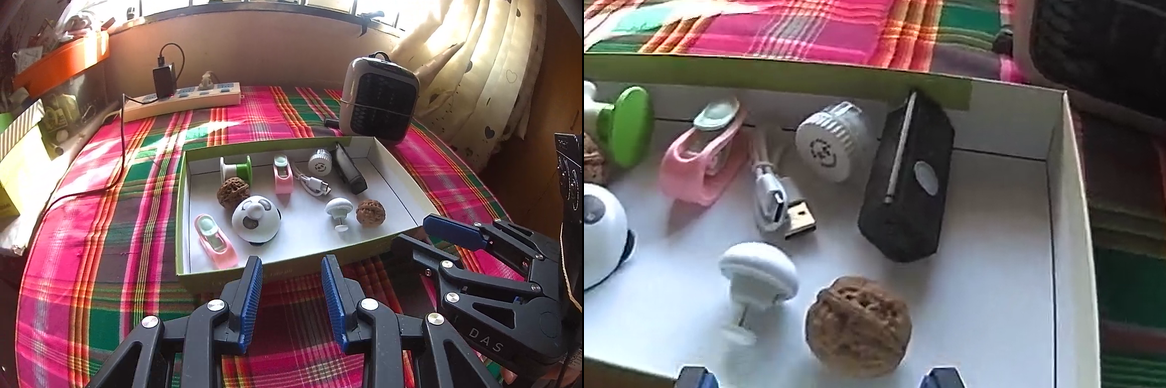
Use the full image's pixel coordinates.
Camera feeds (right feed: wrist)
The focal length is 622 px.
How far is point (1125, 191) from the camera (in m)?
0.23
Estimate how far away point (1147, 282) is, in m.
0.20
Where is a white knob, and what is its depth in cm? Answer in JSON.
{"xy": [758, 272], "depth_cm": 18.2}
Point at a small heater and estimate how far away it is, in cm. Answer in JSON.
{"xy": [1151, 4], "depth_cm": 21.4}
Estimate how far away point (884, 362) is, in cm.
16.8
